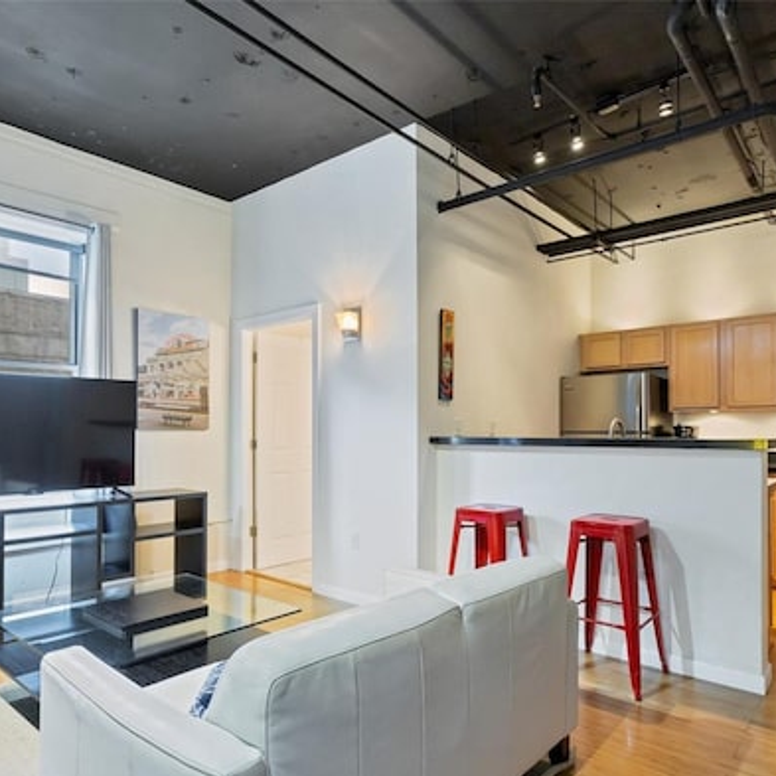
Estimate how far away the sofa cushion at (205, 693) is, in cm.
138.1
